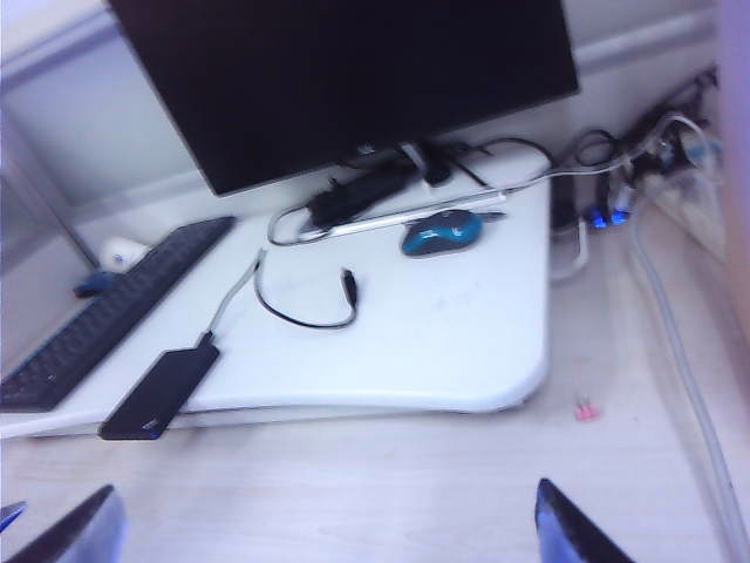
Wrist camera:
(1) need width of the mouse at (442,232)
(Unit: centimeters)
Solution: 4.5
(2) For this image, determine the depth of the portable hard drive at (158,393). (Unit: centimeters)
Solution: 54.9
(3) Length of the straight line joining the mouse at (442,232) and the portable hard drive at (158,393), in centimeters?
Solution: 34.0
